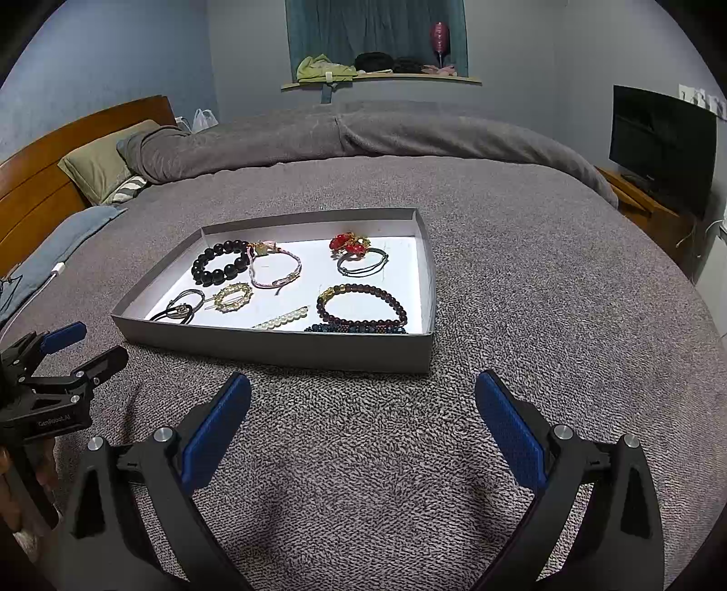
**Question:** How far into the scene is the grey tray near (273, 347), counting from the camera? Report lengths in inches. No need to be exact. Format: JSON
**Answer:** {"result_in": 7}

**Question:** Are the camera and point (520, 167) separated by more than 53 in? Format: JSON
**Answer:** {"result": false}

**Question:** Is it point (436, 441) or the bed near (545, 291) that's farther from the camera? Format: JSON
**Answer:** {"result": "bed near (545, 291)"}

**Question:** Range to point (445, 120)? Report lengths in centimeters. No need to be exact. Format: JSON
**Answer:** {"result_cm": 64}

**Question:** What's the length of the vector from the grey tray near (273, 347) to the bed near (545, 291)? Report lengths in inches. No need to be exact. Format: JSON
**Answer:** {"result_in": 9}

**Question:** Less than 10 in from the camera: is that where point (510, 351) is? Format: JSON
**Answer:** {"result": true}

